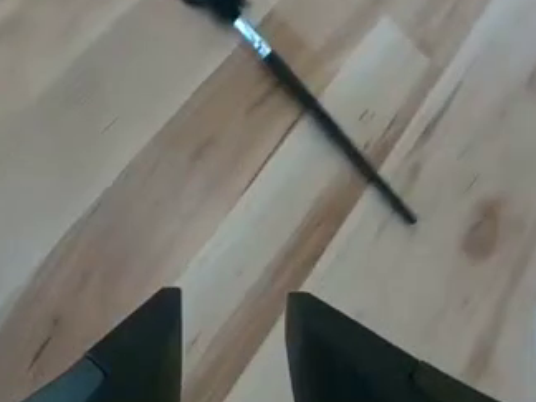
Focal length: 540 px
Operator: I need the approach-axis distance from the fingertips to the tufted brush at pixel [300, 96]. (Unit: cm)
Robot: 15.3
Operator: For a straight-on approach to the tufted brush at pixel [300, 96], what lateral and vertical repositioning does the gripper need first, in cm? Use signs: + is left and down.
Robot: (-3.7, -2.7)
